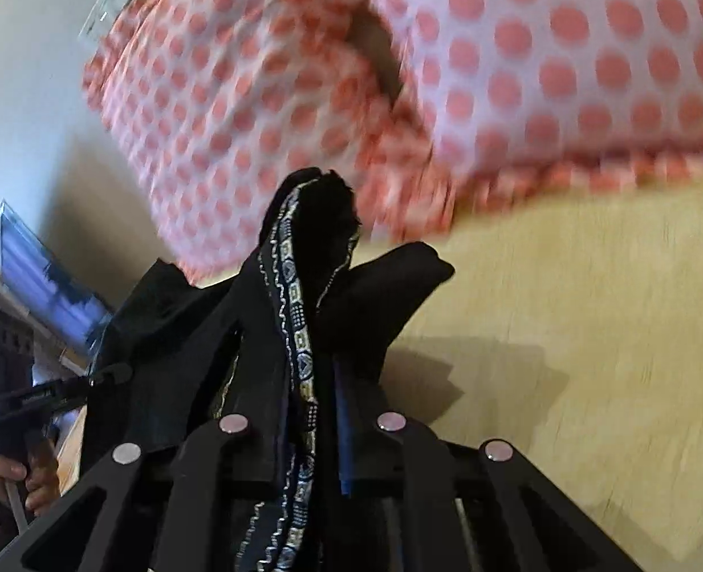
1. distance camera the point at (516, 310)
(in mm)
216
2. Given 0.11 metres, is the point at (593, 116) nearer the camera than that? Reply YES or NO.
NO.
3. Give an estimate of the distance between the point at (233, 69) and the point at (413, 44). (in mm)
204
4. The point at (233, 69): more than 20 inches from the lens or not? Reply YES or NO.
NO.
